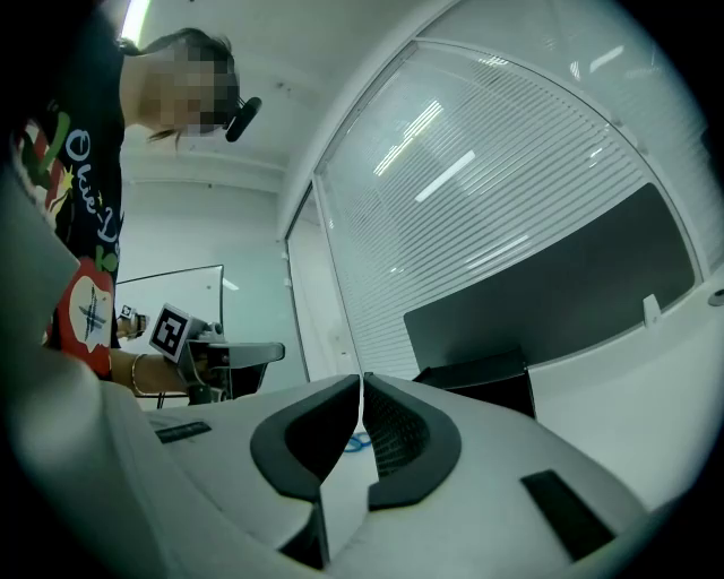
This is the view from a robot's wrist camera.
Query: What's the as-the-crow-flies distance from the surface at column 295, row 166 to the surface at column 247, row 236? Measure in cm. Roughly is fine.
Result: The distance is about 97 cm.
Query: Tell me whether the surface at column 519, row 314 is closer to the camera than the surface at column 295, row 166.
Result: yes
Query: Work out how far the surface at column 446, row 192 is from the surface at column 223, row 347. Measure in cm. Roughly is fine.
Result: roughly 66 cm
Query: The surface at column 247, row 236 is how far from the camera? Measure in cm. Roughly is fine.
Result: About 172 cm.
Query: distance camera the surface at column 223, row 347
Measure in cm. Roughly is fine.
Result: 18 cm from the camera.
